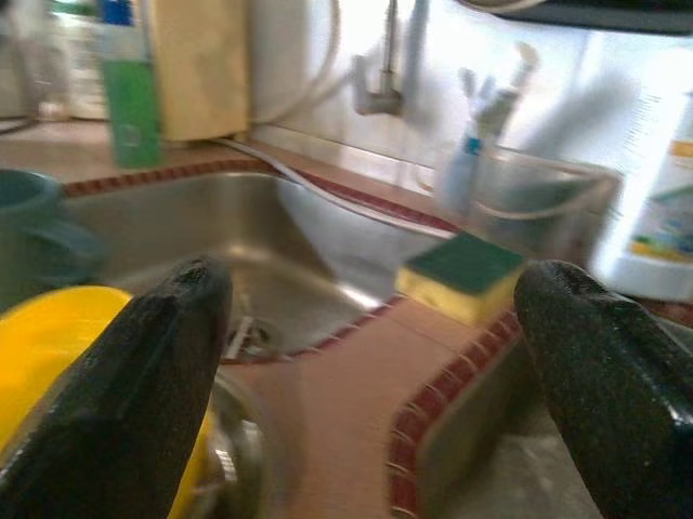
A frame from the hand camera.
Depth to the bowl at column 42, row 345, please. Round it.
17cm.
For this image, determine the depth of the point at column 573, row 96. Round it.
About 43cm.
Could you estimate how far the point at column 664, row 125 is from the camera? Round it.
Looks like 31cm.
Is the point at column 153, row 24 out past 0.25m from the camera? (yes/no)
yes
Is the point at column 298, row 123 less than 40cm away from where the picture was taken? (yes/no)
no
